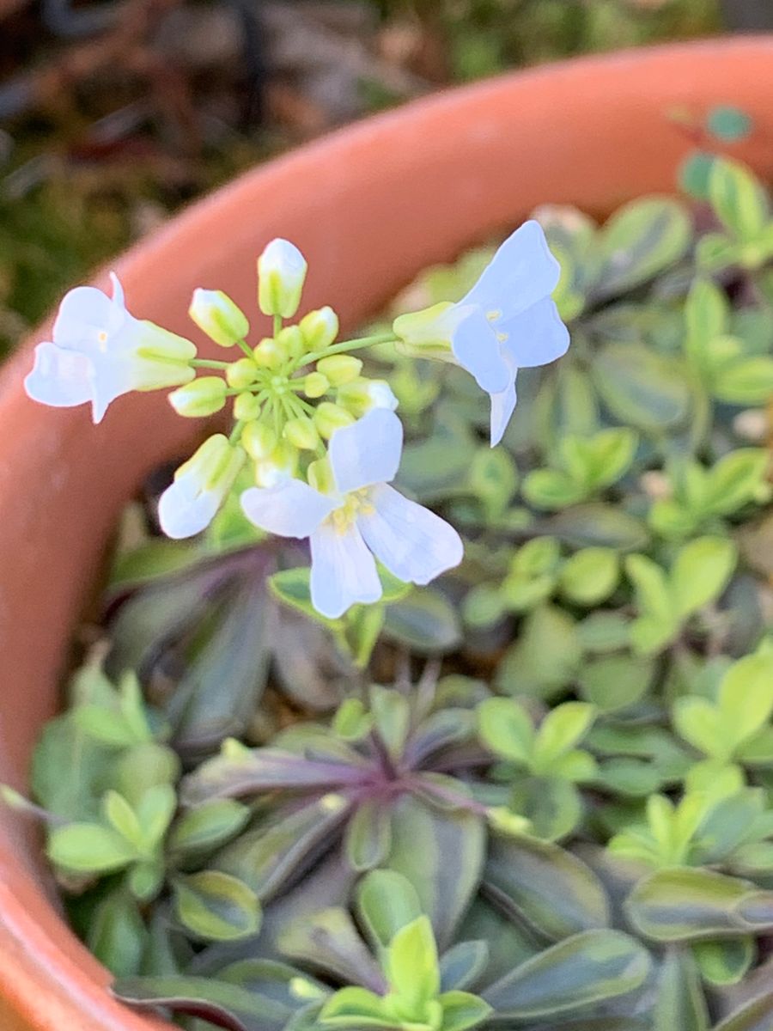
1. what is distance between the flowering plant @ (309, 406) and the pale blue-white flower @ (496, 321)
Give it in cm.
1.5
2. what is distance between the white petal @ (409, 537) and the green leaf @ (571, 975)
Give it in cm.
4.4
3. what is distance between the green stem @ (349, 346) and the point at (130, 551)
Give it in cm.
6.9
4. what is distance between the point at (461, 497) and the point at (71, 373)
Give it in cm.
6.8
